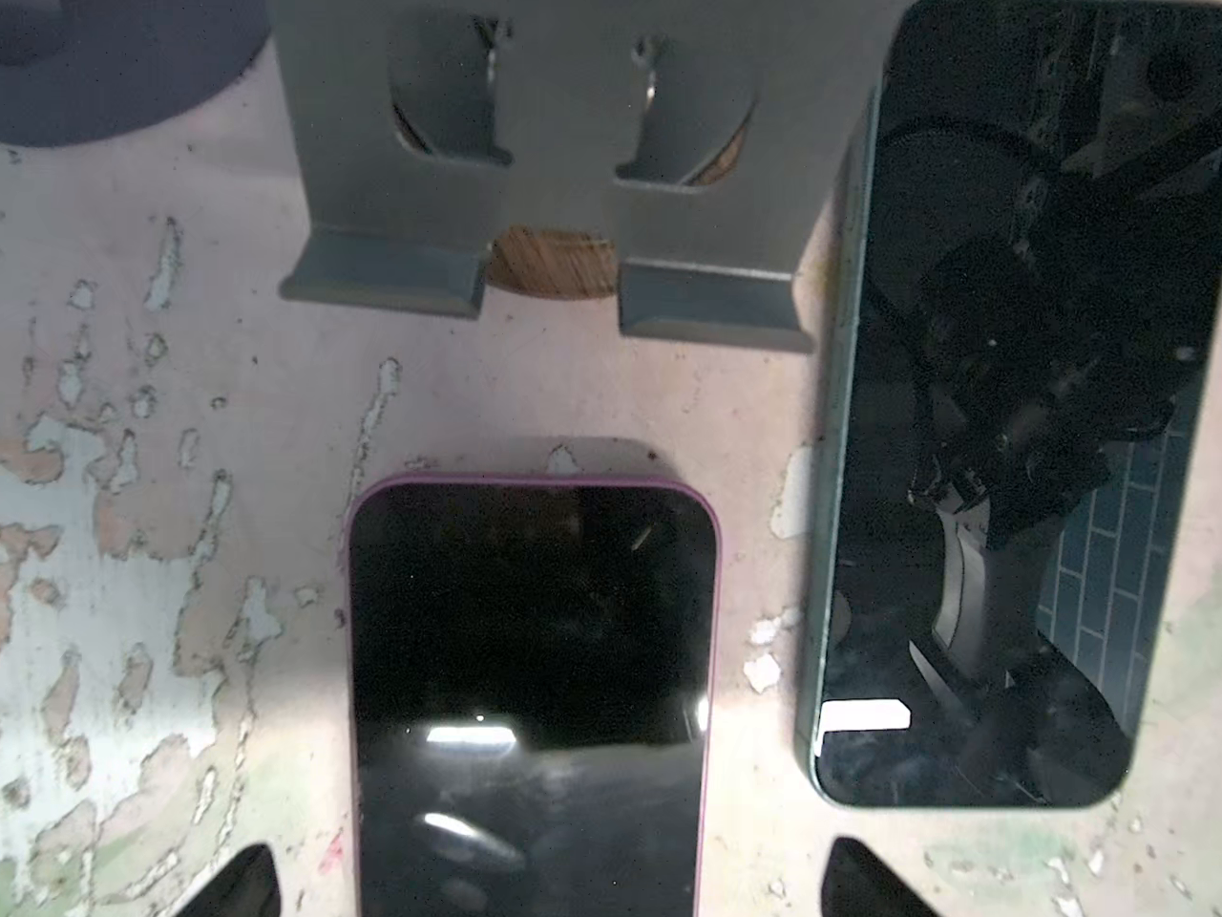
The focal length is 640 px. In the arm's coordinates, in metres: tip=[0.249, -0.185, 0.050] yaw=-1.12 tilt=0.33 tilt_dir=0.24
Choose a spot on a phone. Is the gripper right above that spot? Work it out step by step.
Phone: at (528, 594)
Going straight down, the gripper lands at: (525, 738)
Gap right in the image ~ 0.000 m
Gap up in the image ~ 0.028 m
Image right, in the arm's axes = (cos(yaw), sin(yaw)) = (cos(-1.12), sin(-1.12)) = (0.436, -0.900)
Image up, in the arm's axes = (-sin(yaw), cos(yaw)) = (0.900, 0.436)
Move = gap right * image right + gap up * image up = 0.000 * (0.436, -0.900) + 0.028 * (0.900, 0.436) = (0.025, 0.012) m
Target = tip + move = (0.249, -0.185) + (0.025, 0.012) = (0.274, -0.173) m
Length of the move = sqrt(0.025**2 + 0.012**2) = 0.028 m
Lined up (within 0.02 m)? 0.028 >= 0.02, so no
